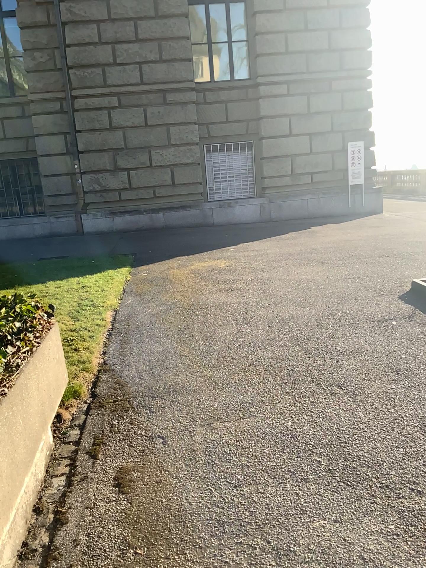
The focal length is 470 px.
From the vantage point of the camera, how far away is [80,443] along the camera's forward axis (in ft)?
8.69

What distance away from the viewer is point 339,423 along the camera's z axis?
2637 millimetres

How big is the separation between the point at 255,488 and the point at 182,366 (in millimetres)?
1447

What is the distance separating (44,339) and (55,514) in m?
0.89

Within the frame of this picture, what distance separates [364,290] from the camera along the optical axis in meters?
4.90

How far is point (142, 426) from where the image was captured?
2775 millimetres

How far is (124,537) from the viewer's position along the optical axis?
1.97m

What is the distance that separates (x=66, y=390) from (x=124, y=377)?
16.2 inches

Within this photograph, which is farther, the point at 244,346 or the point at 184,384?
the point at 244,346

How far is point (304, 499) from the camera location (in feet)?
6.88

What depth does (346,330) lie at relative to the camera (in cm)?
393

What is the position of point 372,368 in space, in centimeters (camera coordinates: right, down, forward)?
(110, 62, 324)

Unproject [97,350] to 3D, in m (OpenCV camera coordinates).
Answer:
(-0.94, 0.60, 3.86)

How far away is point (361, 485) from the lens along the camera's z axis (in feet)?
7.05

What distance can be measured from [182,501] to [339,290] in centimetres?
332

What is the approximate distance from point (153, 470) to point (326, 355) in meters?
1.67

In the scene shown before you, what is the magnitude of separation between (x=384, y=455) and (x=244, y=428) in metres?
0.75

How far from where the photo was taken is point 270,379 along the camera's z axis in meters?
3.22

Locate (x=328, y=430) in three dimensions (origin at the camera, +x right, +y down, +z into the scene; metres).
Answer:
(0.64, 0.84, 2.59)
